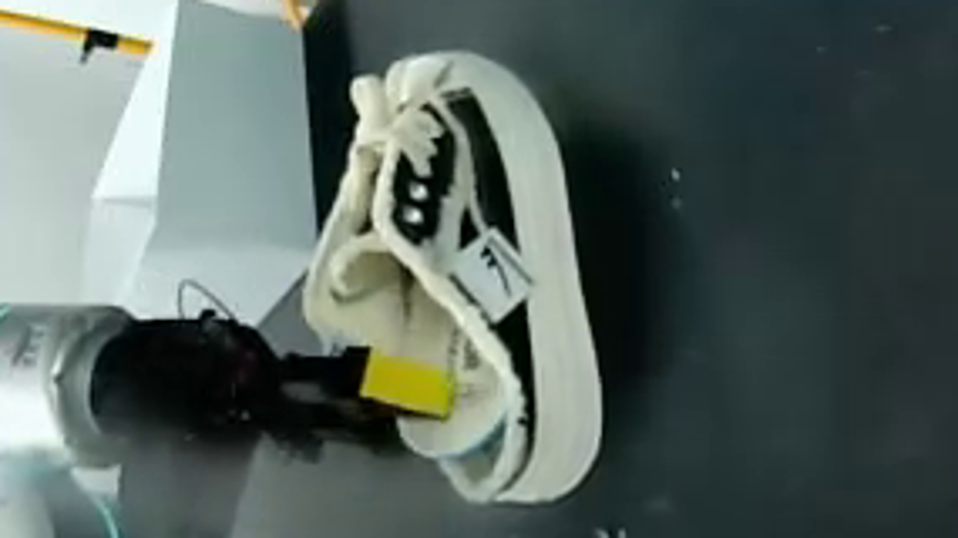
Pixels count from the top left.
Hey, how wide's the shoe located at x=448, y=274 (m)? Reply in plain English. The real width of the shoe located at x=448, y=274 is roughly 0.132 meters.
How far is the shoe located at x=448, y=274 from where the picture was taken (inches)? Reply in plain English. The shoe located at x=448, y=274 is at a depth of 11.8 inches.
